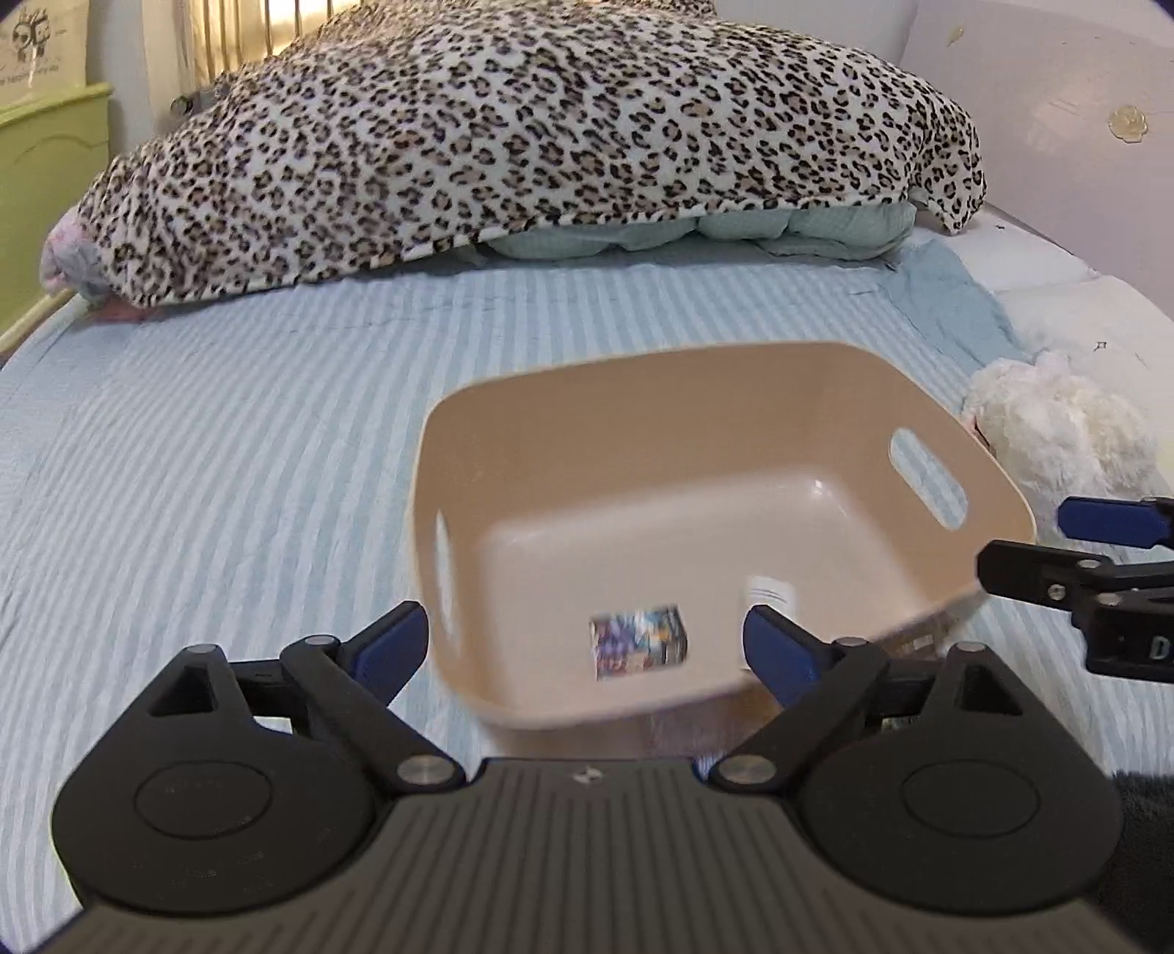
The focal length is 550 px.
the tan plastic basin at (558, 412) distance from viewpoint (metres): 0.32
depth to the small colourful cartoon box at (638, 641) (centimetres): 30
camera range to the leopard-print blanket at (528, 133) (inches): 22
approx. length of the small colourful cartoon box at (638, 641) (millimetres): 55
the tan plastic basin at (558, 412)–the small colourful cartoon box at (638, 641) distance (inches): 6
